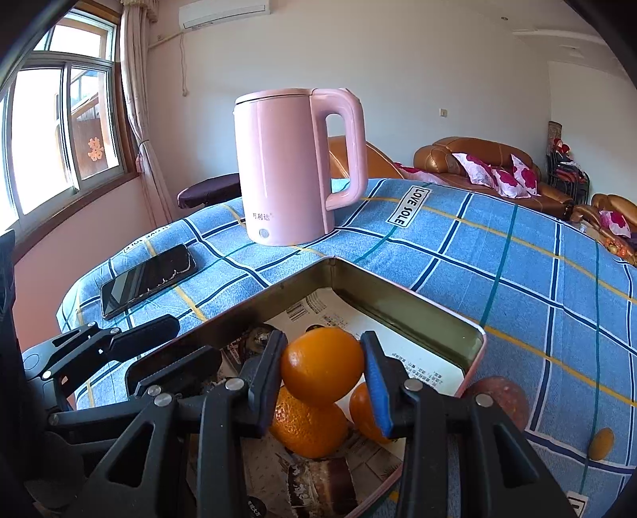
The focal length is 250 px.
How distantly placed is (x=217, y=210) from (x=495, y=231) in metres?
0.445

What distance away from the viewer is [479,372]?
14.8 cm

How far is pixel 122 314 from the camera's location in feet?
0.766

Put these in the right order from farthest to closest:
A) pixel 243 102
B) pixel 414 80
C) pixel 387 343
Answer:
pixel 414 80 > pixel 243 102 > pixel 387 343

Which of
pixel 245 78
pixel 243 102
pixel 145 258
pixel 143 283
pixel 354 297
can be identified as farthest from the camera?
pixel 245 78

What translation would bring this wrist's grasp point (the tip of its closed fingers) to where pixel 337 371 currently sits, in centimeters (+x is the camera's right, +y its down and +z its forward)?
(0.5, 0.3, -3.4)

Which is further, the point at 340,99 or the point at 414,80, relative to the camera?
the point at 414,80

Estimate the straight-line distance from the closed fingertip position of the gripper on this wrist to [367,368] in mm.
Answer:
36

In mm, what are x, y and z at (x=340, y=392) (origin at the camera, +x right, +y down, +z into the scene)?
(8, 51, 96)

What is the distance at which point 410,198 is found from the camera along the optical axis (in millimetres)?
347

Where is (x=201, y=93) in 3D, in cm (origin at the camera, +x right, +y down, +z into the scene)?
(-104.2, -157.3, 149.9)

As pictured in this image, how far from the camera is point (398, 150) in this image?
213.2cm

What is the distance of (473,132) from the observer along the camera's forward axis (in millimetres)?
2069

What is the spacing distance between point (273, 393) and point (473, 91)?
3.248 metres

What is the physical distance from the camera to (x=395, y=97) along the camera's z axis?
182.4 centimetres

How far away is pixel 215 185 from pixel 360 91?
1.536 m

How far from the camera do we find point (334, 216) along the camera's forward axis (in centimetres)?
36.4

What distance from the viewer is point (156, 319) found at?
13.3 centimetres

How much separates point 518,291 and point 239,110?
402 mm

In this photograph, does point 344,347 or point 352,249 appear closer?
point 344,347

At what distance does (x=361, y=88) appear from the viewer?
1745 mm

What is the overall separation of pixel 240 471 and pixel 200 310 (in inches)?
8.20

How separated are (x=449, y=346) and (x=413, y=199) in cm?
25.5

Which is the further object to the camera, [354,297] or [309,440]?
[354,297]

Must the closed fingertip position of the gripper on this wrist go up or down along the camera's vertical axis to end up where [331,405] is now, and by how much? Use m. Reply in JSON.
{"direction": "down", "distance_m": 0.029}

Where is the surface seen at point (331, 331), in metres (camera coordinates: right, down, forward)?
(0.004, 0.026, 0.108)

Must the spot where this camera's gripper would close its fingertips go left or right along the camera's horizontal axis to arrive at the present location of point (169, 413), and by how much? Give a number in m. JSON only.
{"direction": "left", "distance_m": 0.049}
